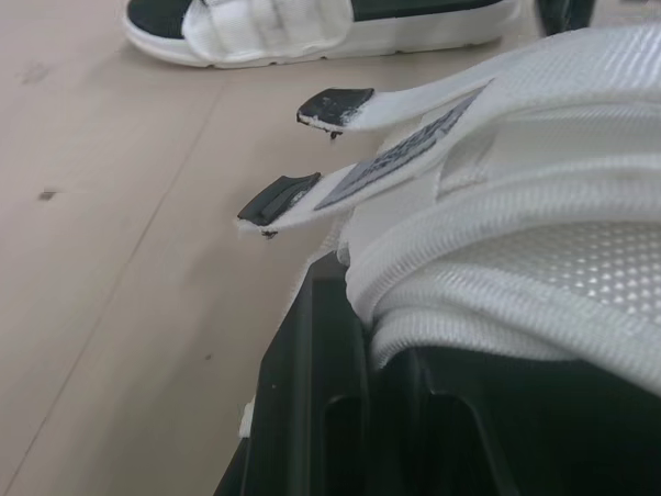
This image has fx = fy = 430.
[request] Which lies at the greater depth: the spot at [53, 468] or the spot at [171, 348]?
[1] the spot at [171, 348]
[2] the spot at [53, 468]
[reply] 1
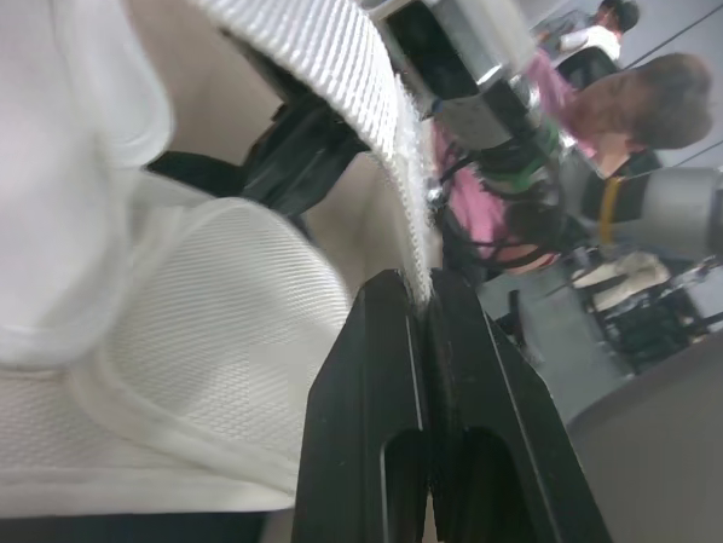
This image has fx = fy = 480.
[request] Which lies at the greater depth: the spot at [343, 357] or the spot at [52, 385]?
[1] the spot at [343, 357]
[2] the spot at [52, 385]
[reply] 2
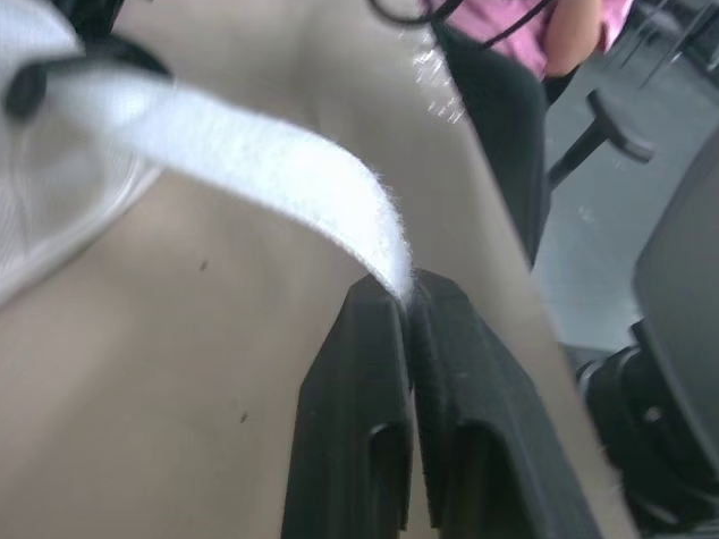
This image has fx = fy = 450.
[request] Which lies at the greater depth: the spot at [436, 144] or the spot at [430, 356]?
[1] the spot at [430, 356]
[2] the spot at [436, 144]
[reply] 2
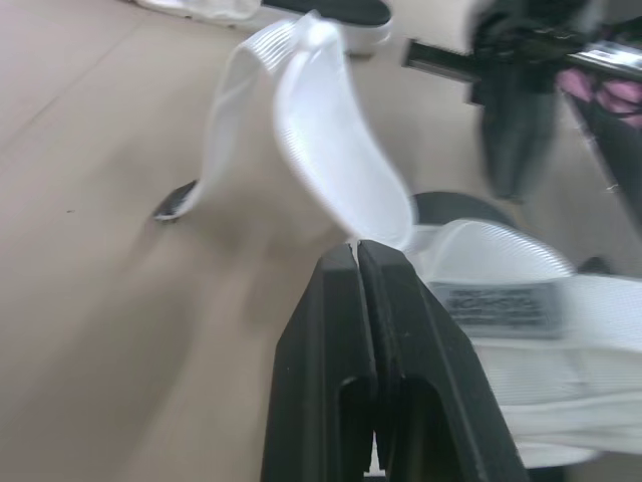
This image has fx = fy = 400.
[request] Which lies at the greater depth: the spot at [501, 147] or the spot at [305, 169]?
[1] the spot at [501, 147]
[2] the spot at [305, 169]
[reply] 1
